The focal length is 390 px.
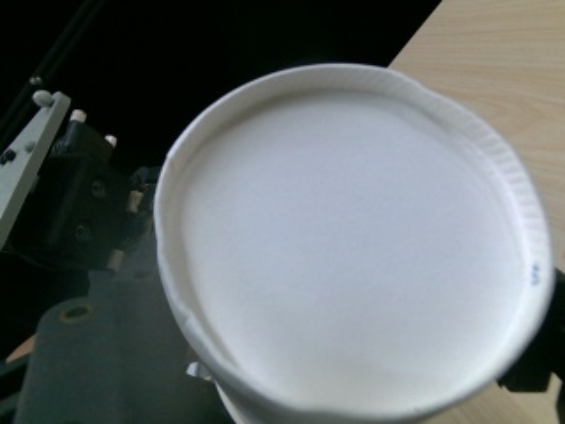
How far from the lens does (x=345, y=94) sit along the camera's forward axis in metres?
0.089

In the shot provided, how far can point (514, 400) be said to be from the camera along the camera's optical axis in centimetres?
17.5

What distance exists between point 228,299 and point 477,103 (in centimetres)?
30.7

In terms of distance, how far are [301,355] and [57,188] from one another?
122 mm

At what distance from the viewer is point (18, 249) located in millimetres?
139

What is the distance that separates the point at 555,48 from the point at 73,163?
0.321 meters

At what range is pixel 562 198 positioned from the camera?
0.688 feet

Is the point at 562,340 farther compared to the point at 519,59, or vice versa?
the point at 519,59

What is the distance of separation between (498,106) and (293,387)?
295mm

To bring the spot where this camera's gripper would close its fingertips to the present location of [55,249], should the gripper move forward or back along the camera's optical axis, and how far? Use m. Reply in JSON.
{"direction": "forward", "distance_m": 0.027}

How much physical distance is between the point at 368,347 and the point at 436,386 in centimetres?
1.2

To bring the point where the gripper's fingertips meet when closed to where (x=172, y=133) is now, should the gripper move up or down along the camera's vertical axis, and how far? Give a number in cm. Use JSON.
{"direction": "up", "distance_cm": 19.6}

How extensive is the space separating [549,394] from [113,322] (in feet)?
0.618

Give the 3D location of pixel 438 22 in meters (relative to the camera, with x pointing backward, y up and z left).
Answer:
(-0.429, 0.215, -0.177)

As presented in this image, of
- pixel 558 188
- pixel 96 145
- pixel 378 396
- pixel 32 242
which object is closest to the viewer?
pixel 378 396

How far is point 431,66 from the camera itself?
1.281ft

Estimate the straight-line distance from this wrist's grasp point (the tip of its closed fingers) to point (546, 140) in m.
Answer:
0.207

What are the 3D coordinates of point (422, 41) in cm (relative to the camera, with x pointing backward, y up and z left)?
(-43.5, 19.5, -16.1)

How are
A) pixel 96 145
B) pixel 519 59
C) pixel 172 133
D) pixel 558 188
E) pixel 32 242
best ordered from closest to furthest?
pixel 32 242 < pixel 96 145 < pixel 558 188 < pixel 519 59 < pixel 172 133

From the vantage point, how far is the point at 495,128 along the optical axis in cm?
27.6

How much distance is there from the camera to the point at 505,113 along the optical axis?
27.6 cm

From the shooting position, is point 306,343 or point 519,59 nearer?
point 306,343

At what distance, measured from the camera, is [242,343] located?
0.066 meters

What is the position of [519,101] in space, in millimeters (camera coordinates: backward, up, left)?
(-272, 79, -171)

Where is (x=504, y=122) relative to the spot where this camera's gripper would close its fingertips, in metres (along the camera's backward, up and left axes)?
(-0.160, 0.071, -0.149)

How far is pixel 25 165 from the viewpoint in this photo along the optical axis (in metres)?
0.131

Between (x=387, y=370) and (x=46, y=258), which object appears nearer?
(x=387, y=370)
